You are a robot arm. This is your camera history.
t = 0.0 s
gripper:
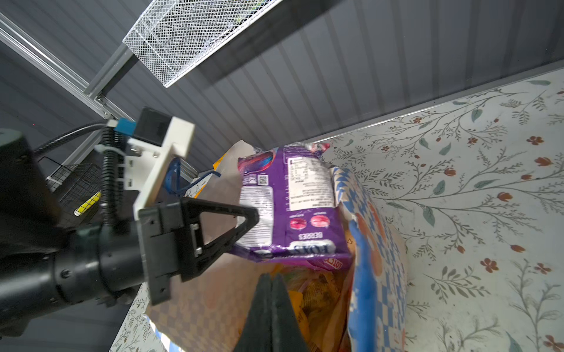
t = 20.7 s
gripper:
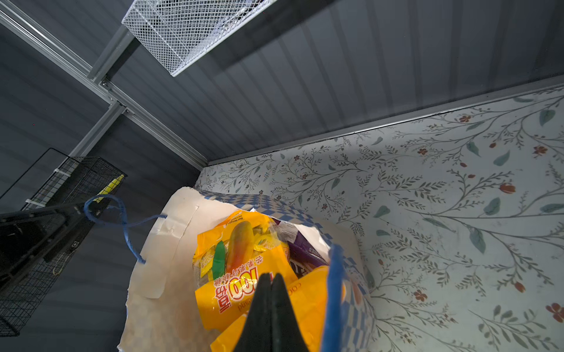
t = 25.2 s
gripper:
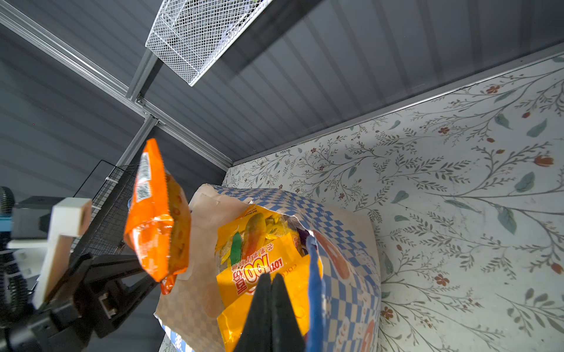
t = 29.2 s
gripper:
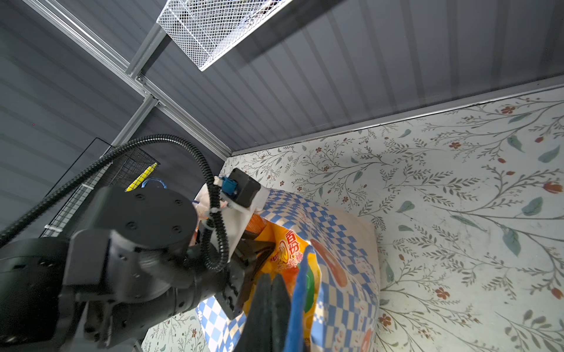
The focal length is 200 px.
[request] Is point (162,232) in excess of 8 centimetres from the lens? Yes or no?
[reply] Yes
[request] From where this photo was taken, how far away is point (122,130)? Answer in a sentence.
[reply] Point (122,130) has a depth from the camera of 67.1 centimetres.
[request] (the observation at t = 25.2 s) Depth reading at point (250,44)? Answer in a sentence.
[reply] The depth of point (250,44) is 46.8 centimetres.
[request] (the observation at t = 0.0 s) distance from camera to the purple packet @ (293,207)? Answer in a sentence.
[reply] From where the picture was taken, the purple packet @ (293,207) is about 21.6 centimetres away.
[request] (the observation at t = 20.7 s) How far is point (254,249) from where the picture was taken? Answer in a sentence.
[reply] The range from the camera to point (254,249) is 27.2 centimetres.
